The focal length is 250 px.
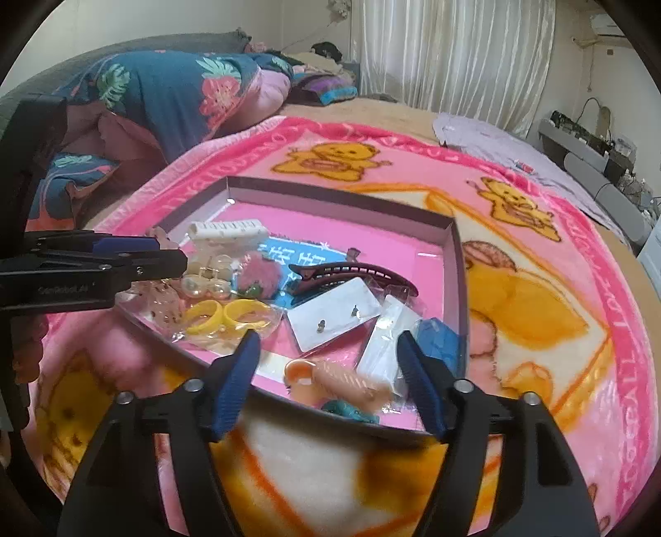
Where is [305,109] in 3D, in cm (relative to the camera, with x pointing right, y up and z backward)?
(-9.9, 70.4, -94.0)

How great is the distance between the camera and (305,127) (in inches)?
21.62

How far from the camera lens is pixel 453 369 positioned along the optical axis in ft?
0.45

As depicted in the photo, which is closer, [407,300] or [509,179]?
[407,300]

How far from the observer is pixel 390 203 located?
0.27 meters

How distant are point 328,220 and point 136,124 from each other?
17.43 inches

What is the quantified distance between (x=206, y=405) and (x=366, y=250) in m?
0.22

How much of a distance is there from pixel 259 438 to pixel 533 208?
581 mm

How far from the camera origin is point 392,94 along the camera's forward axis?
2050 mm

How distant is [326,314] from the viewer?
0.18 m

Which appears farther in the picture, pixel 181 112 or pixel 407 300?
pixel 181 112

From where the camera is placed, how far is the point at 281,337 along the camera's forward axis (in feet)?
0.60

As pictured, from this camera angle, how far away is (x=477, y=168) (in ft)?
1.57

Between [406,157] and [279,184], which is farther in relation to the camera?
[406,157]

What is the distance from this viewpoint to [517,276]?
0.24 m

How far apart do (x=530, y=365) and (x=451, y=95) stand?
2636 mm

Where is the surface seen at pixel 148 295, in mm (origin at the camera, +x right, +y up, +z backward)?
(-149, -20, -172)

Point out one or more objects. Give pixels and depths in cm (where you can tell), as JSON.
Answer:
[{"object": "dark red clip", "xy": [351, 272], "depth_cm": 19.9}, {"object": "earring card", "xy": [334, 317], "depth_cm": 17.7}, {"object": "peach spiral hair tie", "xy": [343, 381]}, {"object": "pink floor", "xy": [428, 281], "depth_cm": 23.2}, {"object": "folded blue floral quilt", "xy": [165, 95], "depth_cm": 32.0}]
